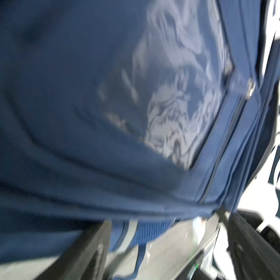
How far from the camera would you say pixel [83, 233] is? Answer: 8.2 cm, roughly.
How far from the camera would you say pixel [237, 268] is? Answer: 7.6 cm, roughly.
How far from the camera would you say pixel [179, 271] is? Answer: 40.7 cm, roughly.
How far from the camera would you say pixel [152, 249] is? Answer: 26.8 cm, roughly.
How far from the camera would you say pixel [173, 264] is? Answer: 36.3 cm, roughly.
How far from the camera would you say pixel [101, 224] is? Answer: 9.0 cm, roughly.
